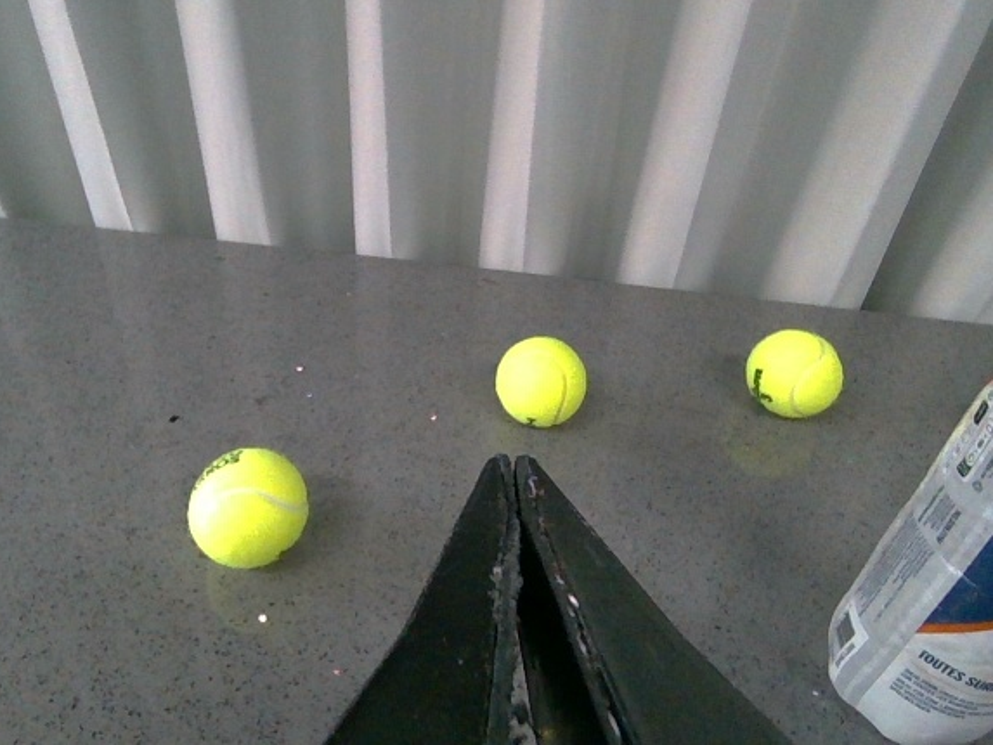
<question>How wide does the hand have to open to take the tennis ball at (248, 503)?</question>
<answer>Somewhere near 6.5 cm.</answer>
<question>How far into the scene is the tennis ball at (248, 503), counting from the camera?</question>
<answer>Roughly 37.7 cm.</answer>
